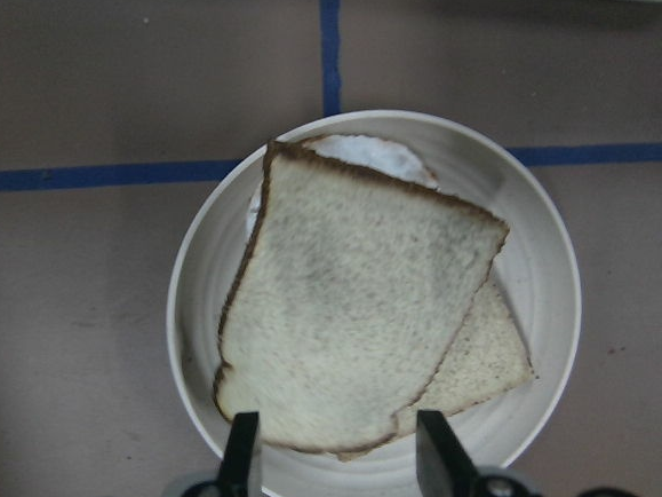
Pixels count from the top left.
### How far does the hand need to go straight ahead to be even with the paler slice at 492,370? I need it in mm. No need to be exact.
103 mm more.

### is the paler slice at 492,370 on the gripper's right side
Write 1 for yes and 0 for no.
1

